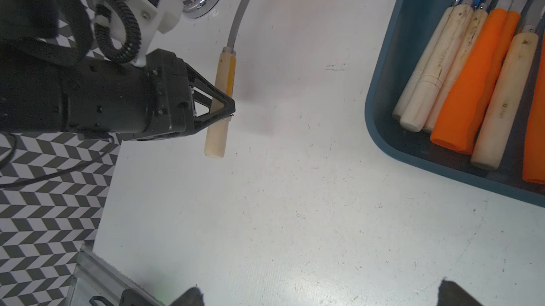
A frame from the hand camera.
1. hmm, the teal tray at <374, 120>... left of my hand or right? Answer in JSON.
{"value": "right"}
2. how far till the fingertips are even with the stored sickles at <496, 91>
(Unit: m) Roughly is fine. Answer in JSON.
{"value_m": 0.18}
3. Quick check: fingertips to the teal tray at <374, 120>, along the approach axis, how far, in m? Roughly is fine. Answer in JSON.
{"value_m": 0.16}
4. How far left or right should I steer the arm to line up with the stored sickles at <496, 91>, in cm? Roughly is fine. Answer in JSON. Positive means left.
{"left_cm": -19}
